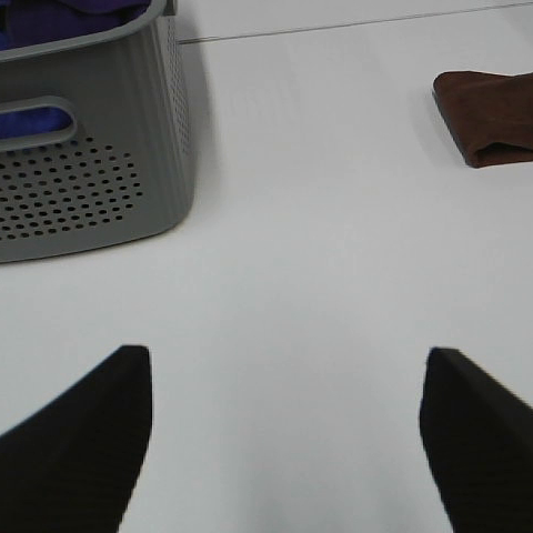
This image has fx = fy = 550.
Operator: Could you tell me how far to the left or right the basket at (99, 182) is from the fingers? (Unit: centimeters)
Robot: That's 13.5 cm left.
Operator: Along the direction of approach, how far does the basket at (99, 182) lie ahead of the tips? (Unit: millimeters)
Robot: Around 293 mm forward.
